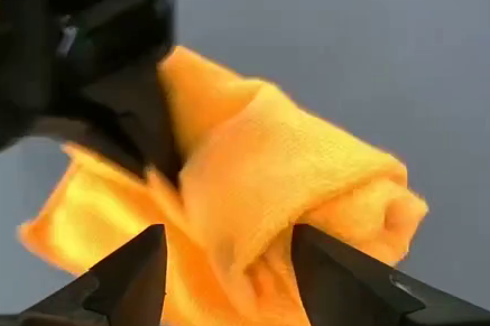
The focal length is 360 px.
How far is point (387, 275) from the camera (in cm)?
7.1
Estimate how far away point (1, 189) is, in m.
0.214
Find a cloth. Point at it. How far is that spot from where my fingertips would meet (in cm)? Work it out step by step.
Where the fingertips would meet: at (228, 242), depth ≈ 11.0 cm
Cloth: at (279, 171), depth ≈ 12.1 cm
Ahead = object depth - fingertip depth = 12.1 - 11.0 = 1.1 cm
Right of the fingertips ≈ 1.8 cm
Down from the fingertips ≈ -2.2 cm
Distance = √(ahead² + right² + down²) = √(1.1² + 1.8² + (-2.2)²) = 3.0 cm
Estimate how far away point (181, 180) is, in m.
0.159
